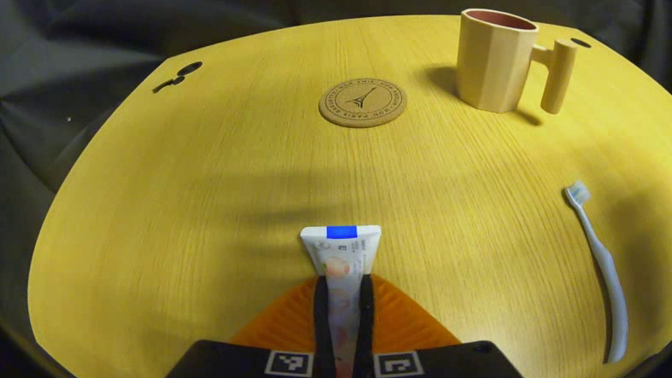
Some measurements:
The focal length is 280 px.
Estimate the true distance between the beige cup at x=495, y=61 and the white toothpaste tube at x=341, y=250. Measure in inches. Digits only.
8.2
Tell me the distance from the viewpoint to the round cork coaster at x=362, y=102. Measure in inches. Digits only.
10.4
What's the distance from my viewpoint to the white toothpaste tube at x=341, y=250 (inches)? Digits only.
5.8
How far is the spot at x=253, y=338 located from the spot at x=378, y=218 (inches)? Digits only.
4.8
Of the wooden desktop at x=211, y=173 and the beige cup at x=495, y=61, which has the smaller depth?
beige cup
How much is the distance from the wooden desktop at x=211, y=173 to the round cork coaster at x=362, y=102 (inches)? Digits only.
6.6
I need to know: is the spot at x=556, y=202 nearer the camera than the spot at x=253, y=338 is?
nope
